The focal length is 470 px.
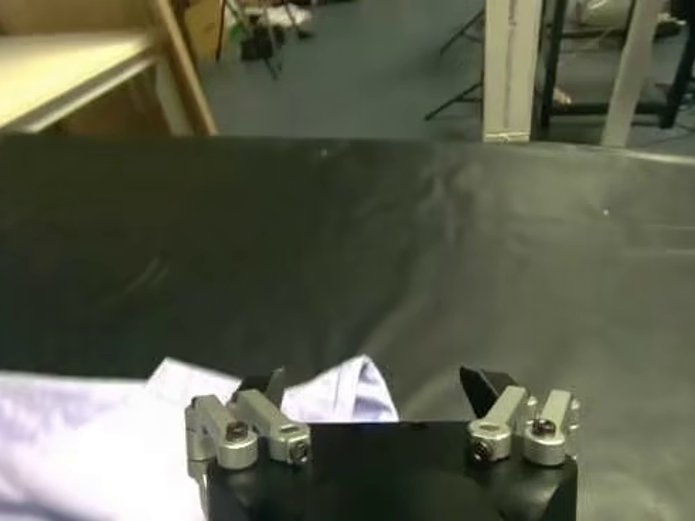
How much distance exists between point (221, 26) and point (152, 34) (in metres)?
2.97

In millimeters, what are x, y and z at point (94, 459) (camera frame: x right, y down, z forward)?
(-145, 114, 264)

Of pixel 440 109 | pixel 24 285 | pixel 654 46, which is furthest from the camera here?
pixel 654 46

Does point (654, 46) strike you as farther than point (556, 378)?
Yes

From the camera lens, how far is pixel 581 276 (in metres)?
0.33

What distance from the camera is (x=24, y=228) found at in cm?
49.4

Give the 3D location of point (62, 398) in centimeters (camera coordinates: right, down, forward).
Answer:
(-18.6, 9.0, 30.3)

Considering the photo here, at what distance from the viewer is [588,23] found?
3.06m

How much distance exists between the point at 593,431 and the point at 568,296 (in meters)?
0.10

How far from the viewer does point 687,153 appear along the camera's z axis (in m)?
0.43

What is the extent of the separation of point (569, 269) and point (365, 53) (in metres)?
3.38

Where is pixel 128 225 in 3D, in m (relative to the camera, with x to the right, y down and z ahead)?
(-0.221, -0.035, 0.470)

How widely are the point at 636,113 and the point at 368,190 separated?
7.014ft

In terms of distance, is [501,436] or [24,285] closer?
[501,436]

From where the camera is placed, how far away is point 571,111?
2.08 m

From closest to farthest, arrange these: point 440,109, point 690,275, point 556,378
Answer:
point 556,378
point 690,275
point 440,109

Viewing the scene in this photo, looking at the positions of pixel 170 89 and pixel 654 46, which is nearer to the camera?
pixel 170 89

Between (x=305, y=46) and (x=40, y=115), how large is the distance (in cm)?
318.8

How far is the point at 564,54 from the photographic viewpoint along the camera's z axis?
9.394 feet

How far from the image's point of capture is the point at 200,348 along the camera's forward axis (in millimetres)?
331

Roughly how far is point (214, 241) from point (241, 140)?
0.20 metres

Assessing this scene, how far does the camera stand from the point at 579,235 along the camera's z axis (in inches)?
14.40

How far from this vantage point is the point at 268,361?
314mm
